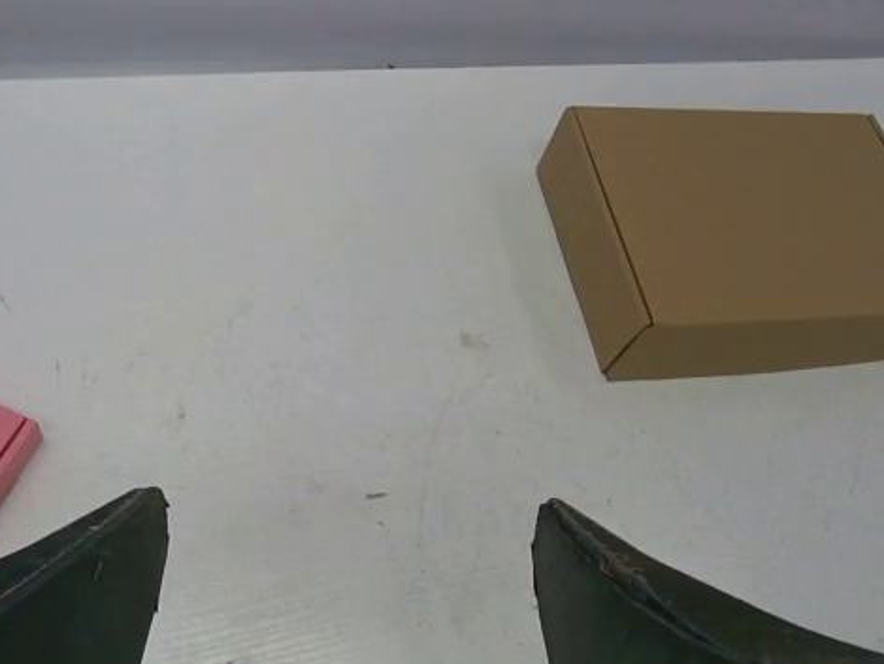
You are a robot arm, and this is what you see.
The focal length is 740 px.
How far is the box located at (737, 240) from my fingertips?
[A] 31.1 centimetres [B] 61.8 centimetres [C] 22.0 centimetres [D] 43.8 centimetres
Answer: [D] 43.8 centimetres
